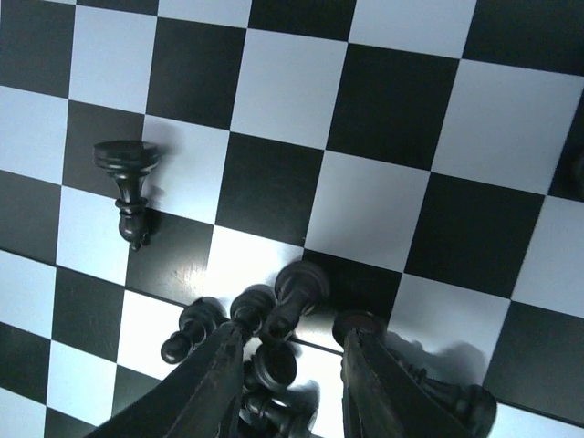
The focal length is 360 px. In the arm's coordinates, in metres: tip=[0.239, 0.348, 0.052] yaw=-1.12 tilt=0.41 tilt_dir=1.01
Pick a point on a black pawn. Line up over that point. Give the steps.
Black pawn: pixel (301, 286)
Where the gripper would land: (297, 338)
Offset right in the image ≈ 0.000 m
Offset up in the image ≈ 0.012 m
Image right, in the arm's axes = (cos(yaw), sin(yaw)) = (cos(-1.12), sin(-1.12)) = (0.436, -0.900)
Image up, in the arm's axes = (-sin(yaw), cos(yaw)) = (0.900, 0.436)
Move = offset right × image right + offset up × image up = 0.000 × (0.436, -0.900) + 0.012 × (0.900, 0.436) = (0.011, 0.005) m
Goal = tip + move = (0.239, 0.348) + (0.011, 0.005) = (0.250, 0.353) m
Length of the move = √(0.011² + 0.005²) = 0.012 m
Lined up already (within 0.02 m)? 0.012 < 0.02, so yes
